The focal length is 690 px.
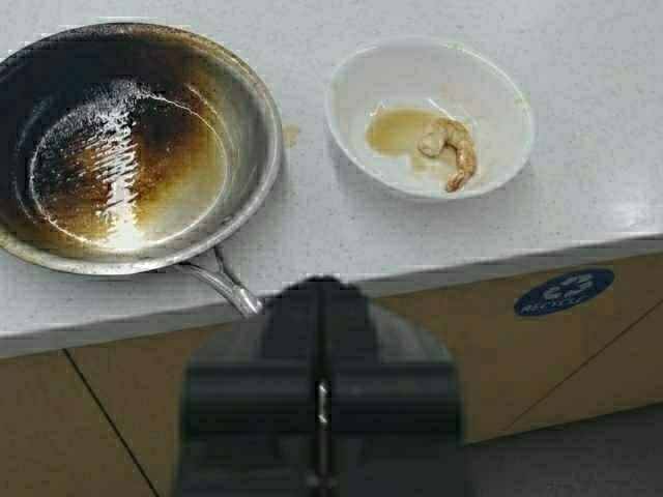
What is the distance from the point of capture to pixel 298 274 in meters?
0.452

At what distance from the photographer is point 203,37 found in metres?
0.475

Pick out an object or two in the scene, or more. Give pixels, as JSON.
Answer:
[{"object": "curved tan shrimp", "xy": [463, 151]}]

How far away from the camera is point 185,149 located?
0.472 m
